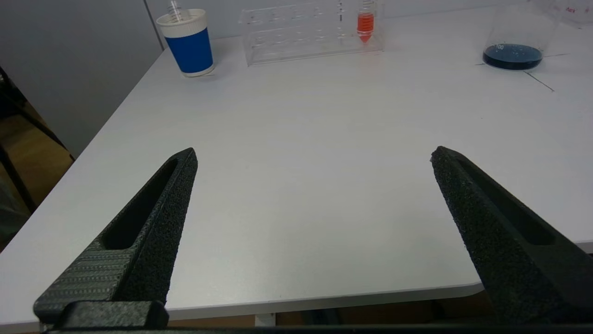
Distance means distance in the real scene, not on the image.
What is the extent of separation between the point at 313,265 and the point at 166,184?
158 millimetres

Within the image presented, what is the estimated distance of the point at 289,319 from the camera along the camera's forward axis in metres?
0.223

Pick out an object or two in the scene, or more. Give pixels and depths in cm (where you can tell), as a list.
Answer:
- red tube (365,23): 49.6 cm
- beaker (514,42)

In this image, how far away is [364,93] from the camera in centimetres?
41.3

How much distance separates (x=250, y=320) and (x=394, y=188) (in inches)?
6.57

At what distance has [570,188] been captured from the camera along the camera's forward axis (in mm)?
255

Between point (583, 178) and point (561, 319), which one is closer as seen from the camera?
point (561, 319)

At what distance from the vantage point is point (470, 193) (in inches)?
3.70

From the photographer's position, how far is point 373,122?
35.9 cm

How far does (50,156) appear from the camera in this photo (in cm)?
175.8

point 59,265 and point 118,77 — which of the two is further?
point 118,77

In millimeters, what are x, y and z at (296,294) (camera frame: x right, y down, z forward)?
(2, 93, 213)

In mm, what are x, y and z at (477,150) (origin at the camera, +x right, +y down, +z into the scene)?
(188, -14, 302)

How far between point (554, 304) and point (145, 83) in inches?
23.07

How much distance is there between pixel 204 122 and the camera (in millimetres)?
403

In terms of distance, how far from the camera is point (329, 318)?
0.224 meters

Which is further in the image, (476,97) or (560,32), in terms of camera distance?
(560,32)

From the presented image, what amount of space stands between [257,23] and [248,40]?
6.5 cm
